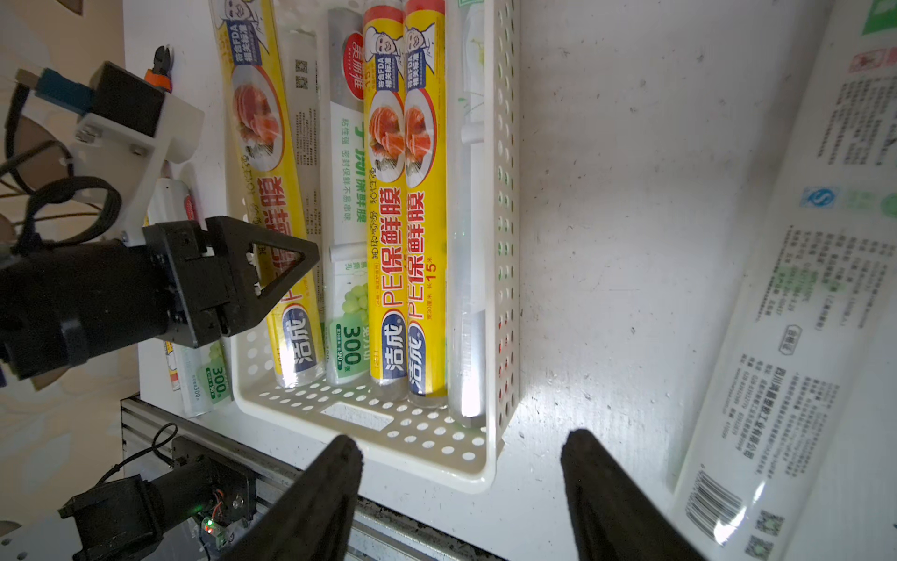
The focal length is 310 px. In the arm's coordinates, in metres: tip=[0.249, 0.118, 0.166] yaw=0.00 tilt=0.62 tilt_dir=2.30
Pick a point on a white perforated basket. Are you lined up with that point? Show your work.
White perforated basket: pixel (388, 437)
Spot straight below the gripper: (543, 344)
Offset right in the image ≈ -0.096 m
Offset up in the image ≈ -0.060 m
Image right, in the arm's axes = (cos(yaw), sin(yaw)) = (cos(0.00), sin(0.00)) = (1.000, 0.000)
Image up, in the arm's axes = (-sin(yaw), cos(yaw)) = (0.000, 1.000)
Move = offset right × image right + offset up × image up = -0.096 × (1.000, 0.000) + (-0.060) × (0.000, 1.000) = (-0.096, -0.060) m
Goal = tip + move = (0.249, 0.118) + (-0.096, -0.060) = (0.153, 0.058) m
Distance to move = √((-0.096)² + (-0.060)²) = 0.113 m
Lined up (within 0.02 m)? 0.113 ≥ 0.02, so no
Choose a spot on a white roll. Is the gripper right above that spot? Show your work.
White roll: pixel (801, 291)
Spot straight below the gripper: (543, 344)
Offset right in the image ≈ 0.124 m
Offset up in the image ≈ 0.044 m
Image right, in the arm's axes = (cos(yaw), sin(yaw)) = (cos(0.00), sin(0.00)) = (1.000, 0.000)
Image up, in the arm's axes = (-sin(yaw), cos(yaw)) = (0.000, 1.000)
Move = offset right × image right + offset up × image up = 0.124 × (1.000, 0.000) + 0.044 × (0.000, 1.000) = (0.124, 0.044) m
Goal = tip + move = (0.249, 0.118) + (0.124, 0.044) = (0.373, 0.162) m
Distance to move = √(0.124² + 0.044²) = 0.132 m
Lined up (within 0.02 m)? 0.132 ≥ 0.02, so no
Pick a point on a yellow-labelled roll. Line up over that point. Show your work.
Yellow-labelled roll: pixel (271, 170)
Spot straight below the gripper: (543, 344)
Offset right in the image ≈ -0.196 m
Offset up in the image ≈ 0.126 m
Image right, in the arm's axes = (cos(yaw), sin(yaw)) = (cos(0.00), sin(0.00)) = (1.000, 0.000)
Image up, in the arm's axes = (-sin(yaw), cos(yaw)) = (0.000, 1.000)
Move = offset right × image right + offset up × image up = -0.196 × (1.000, 0.000) + 0.126 × (0.000, 1.000) = (-0.196, 0.126) m
Goal = tip + move = (0.249, 0.118) + (-0.196, 0.126) = (0.053, 0.244) m
Distance to move = √((-0.196)² + 0.126²) = 0.233 m
Lined up before the move (within 0.02 m)? 0.233 ≥ 0.02, so no
